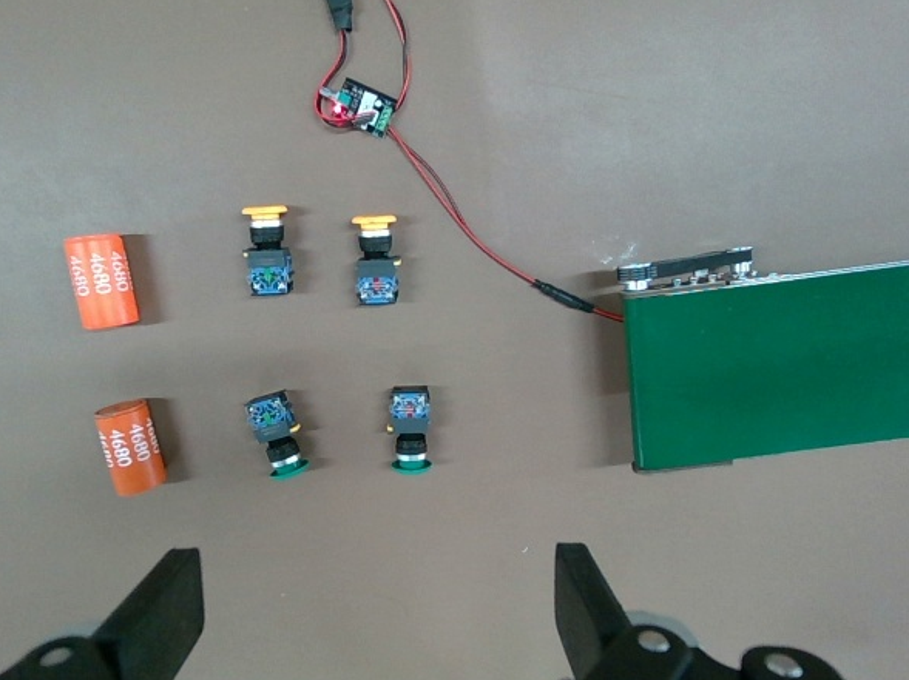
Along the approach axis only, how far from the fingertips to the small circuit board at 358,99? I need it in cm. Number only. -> 37.4
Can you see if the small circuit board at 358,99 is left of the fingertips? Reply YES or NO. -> YES.
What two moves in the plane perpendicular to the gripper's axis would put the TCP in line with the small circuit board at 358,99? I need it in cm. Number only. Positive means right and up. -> -4.3, 23.3
